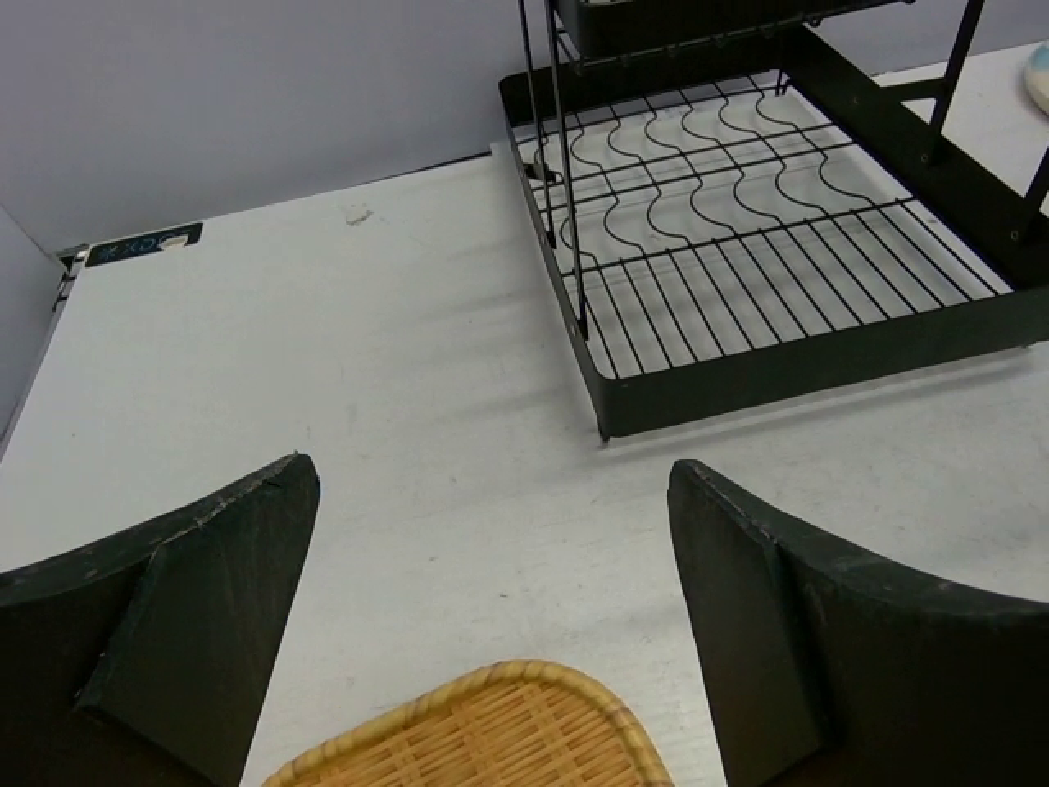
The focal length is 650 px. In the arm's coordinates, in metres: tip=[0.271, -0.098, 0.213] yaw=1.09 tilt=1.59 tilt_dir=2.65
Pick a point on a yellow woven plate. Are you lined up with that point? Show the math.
Yellow woven plate: at (518, 722)
Spot straight below the gripper: (546, 702)
Error right in the picture ~ -0.014 m
Error up in the picture ~ -0.007 m
Picture right, in the arm's axes = (cos(yaw), sin(yaw)) = (cos(1.09), sin(1.09)) = (0.462, 0.887)
Picture up, in the arm's axes = (-sin(yaw), cos(yaw)) = (-0.887, 0.462)
Move = error right * picture right + error up * picture up = -0.014 * (0.462, 0.887) + (-0.007) * (-0.887, 0.462) = (0.000, -0.016) m
Goal = tip + move = (0.271, -0.098) + (0.000, -0.016) = (0.271, -0.114) m
Length of the move = sqrt(0.000**2 + (-0.016)**2) = 0.016 m
Lined up (within 0.02 m)? 0.016 < 0.02, so yes
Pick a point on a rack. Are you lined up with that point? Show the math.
Rack: at (759, 233)
Spot straight below the gripper: (546, 702)
Error right in the picture ~ 0.169 m
Error up in the picture ~ 0.319 m
Picture right, in the arm's axes = (cos(yaw), sin(yaw)) = (cos(1.09), sin(1.09)) = (0.462, 0.887)
Picture up, in the arm's axes = (-sin(yaw), cos(yaw)) = (-0.887, 0.462)
Move = error right * picture right + error up * picture up = 0.169 * (0.462, 0.887) + 0.319 * (-0.887, 0.462) = (-0.205, 0.297) m
Goal = tip + move = (0.271, -0.098) + (-0.205, 0.297) = (0.066, 0.199) m
Length of the move = sqrt((-0.205)**2 + 0.297**2) = 0.361 m
Lined up (within 0.02 m)? 0.361 >= 0.02, so no
